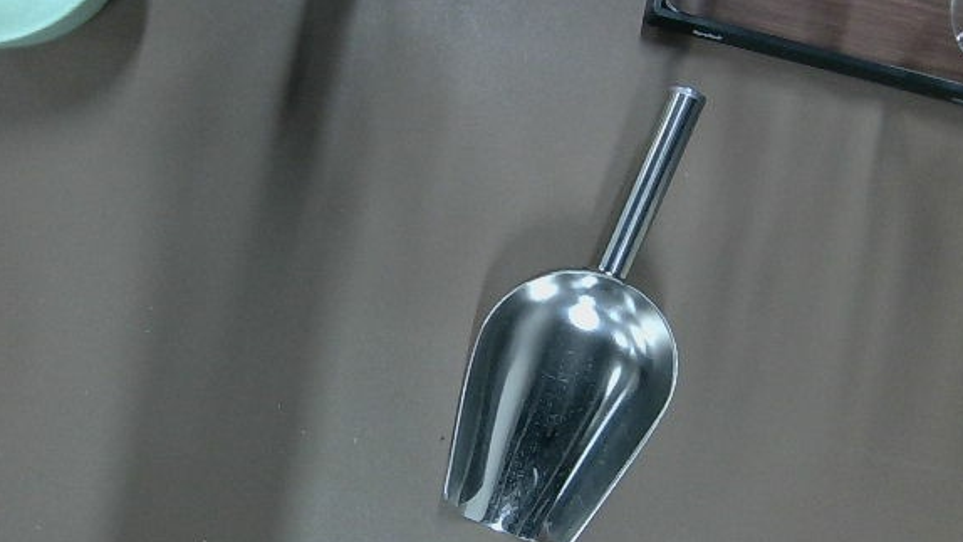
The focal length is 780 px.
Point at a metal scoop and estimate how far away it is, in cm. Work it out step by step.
Pixel: (569, 383)
Endpoints: (540, 276), (677, 368)
Apparent size = √((677 − 540)² + (368 − 276)²) = 165 px
Physical size ≈ 7.8 cm
Depth = focal length × physical size / apparent size = 780 × 7.8 / 165 = 36.9 cm
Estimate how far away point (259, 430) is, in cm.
40.3
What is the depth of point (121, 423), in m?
0.400
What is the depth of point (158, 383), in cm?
40.1
